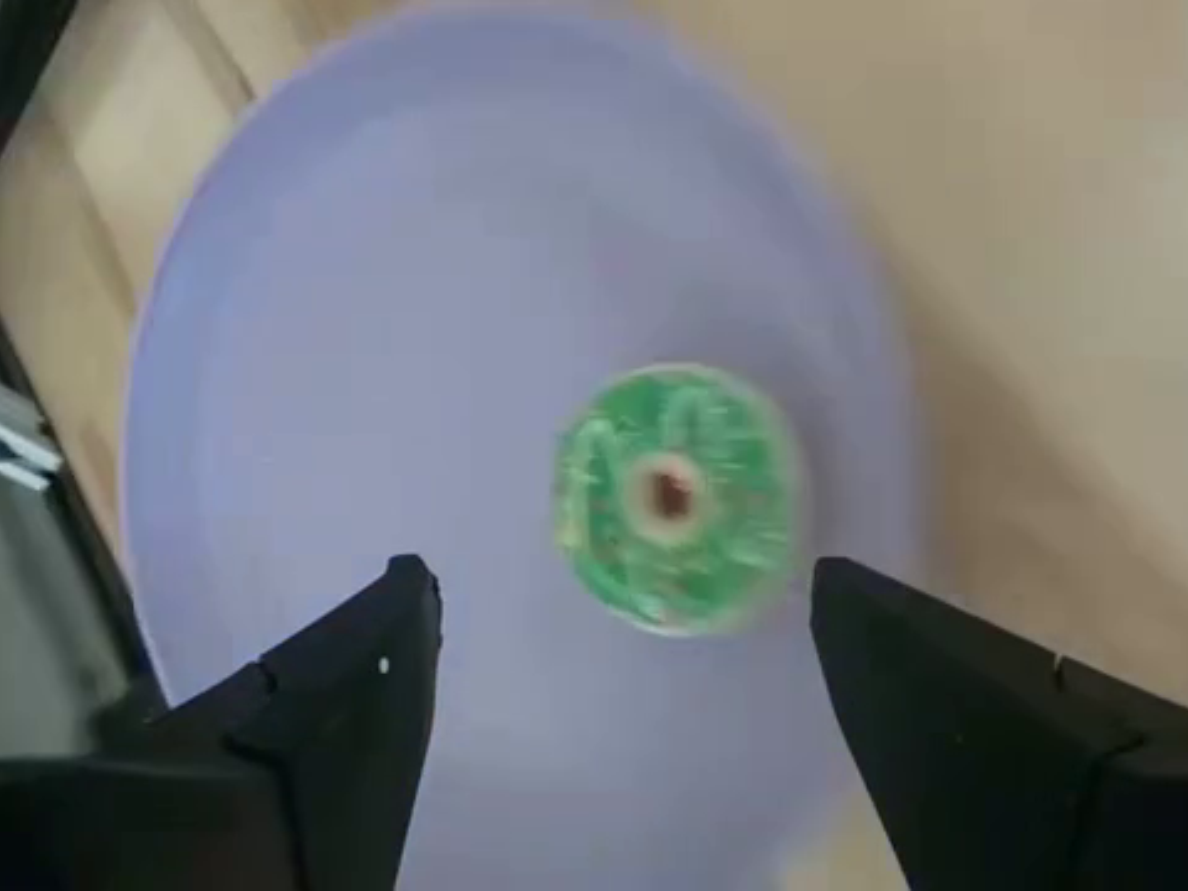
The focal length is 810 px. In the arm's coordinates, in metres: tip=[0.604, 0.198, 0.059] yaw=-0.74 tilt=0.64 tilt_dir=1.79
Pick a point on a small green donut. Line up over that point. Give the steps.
Small green donut: at (679, 496)
Going straight down, the gripper lands at: (729, 552)
Gap right in the picture ≈ -0.009 m
Gap up in the picture ≈ 0.010 m
Picture right, in the arm's axes = (cos(yaw), sin(yaw)) = (cos(-0.74), sin(-0.74)) = (0.738, -0.674)
Picture up, in the arm's axes = (-sin(yaw), cos(yaw)) = (0.674, 0.738)
Move = gap right · picture right + gap up · picture up = -0.009 · (0.738, -0.674) + 0.010 · (0.674, 0.738) = (0.000, 0.013) m
New position = tip + move = (0.604, 0.198) + (0.000, 0.013) = (0.604, 0.211) m
Distance to move = √(0.000² + 0.013²) = 0.013 m
Already lined up (within 0.02 m)? 0.013 < 0.02, so yes
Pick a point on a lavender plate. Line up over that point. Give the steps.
Lavender plate: at (377, 372)
Going straight down, the gripper lands at: (729, 552)
Gap right in the picture ≈ -0.089 m
Gap up in the picture ≈ 0.037 m
Picture right, in the arm's axes = (cos(yaw), sin(yaw)) = (cos(-0.74), sin(-0.74)) = (0.738, -0.674)
Picture up, in the arm's axes = (-sin(yaw), cos(yaw)) = (0.674, 0.738)
Move = gap right · picture right + gap up · picture up = -0.089 · (0.738, -0.674) + 0.037 · (0.674, 0.738) = (-0.041, 0.087) m
New position = tip + move = (0.604, 0.198) + (-0.041, 0.087) = (0.563, 0.285) m
Distance to move = √((-0.041)² + 0.087²) = 0.096 m
Already lined up (within 0.02 m)? 0.096 ≥ 0.02, so no
